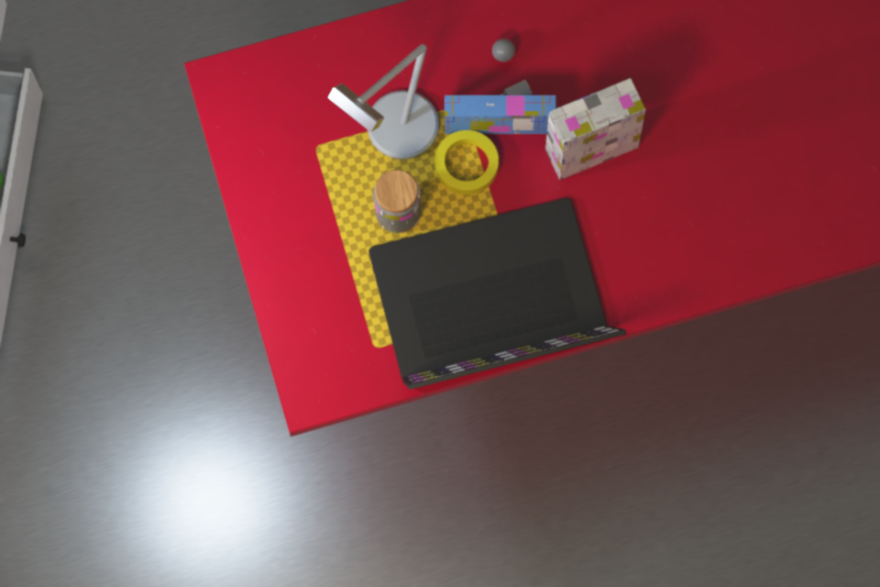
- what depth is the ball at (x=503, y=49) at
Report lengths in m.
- 4.23 m
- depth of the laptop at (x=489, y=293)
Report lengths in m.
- 4.14 m
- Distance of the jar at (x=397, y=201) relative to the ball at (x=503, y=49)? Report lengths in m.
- 0.36 m
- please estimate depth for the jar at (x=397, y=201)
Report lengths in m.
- 4.07 m
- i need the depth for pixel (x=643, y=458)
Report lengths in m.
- 4.83 m
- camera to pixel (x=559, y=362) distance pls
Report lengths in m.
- 4.88 m
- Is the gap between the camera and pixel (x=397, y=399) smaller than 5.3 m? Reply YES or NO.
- YES
